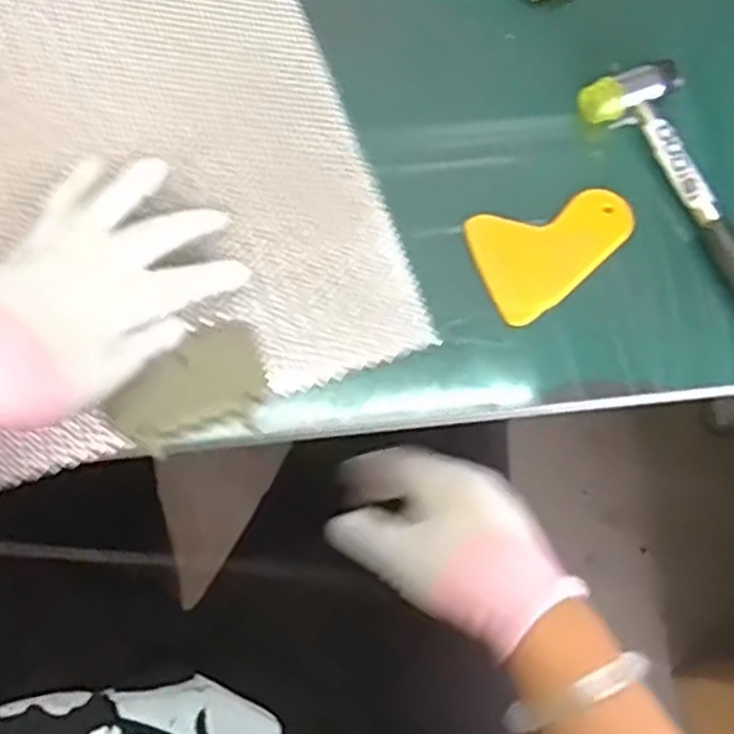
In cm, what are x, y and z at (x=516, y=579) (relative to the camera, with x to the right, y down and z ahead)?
(7.7, 11.0, 43.0)

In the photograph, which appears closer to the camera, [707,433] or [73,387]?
[73,387]

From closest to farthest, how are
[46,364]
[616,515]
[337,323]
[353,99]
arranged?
[46,364] → [337,323] → [353,99] → [616,515]

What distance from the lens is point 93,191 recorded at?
43.2 centimetres

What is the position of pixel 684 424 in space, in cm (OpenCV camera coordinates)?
(46.8, 8.5, 122.5)

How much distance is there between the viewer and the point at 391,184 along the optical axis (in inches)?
41.97

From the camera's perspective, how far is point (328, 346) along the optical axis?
46.1 centimetres

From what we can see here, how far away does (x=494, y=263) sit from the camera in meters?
0.479

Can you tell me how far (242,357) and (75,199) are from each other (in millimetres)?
123

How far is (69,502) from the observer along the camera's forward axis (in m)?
0.703

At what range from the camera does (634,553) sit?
3.806ft

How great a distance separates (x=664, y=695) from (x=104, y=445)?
0.978 metres

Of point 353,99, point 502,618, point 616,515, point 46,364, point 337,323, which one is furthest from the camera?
point 616,515

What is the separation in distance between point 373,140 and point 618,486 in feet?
1.958

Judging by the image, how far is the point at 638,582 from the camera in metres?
1.153

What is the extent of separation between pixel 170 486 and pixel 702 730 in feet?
2.481

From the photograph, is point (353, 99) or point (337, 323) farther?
point (353, 99)

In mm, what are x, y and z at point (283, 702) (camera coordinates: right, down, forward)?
(-59, 233, 575)

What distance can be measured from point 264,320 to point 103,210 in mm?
106

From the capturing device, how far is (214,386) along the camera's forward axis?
1.443ft

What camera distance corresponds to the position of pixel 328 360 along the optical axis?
0.457 metres

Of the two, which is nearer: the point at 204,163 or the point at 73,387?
the point at 73,387

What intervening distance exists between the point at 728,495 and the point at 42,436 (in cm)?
103.1
